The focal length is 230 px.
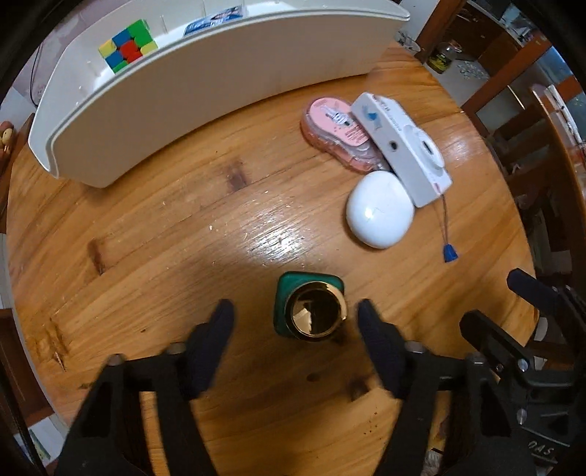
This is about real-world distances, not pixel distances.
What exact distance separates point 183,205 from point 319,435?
195 mm

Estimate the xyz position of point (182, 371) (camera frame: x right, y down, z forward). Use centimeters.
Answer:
(-4.0, 4.5, 6.4)

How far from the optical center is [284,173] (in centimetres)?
14.4

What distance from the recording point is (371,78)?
6.53 inches

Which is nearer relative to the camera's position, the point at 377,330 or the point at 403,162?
the point at 377,330

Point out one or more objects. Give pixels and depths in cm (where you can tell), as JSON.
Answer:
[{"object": "gold cap", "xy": [310, 311], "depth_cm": 9.7}, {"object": "blue printed packet", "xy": [214, 23]}, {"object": "wooden table", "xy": [154, 234], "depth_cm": 13.2}]

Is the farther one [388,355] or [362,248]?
[362,248]

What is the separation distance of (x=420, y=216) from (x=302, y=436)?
189mm

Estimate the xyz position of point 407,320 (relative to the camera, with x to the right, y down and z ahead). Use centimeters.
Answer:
(8.1, 5.4, 14.0)

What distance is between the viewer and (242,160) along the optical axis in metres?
0.143

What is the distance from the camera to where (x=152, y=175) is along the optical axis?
5.35 inches

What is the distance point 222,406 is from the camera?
12.1 centimetres

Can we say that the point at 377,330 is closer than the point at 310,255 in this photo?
Yes

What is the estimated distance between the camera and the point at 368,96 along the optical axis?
117 millimetres

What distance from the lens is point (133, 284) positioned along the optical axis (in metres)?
0.126

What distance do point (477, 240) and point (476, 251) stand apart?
0.010 meters

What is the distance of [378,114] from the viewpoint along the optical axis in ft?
0.388

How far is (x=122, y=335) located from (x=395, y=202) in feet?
0.685
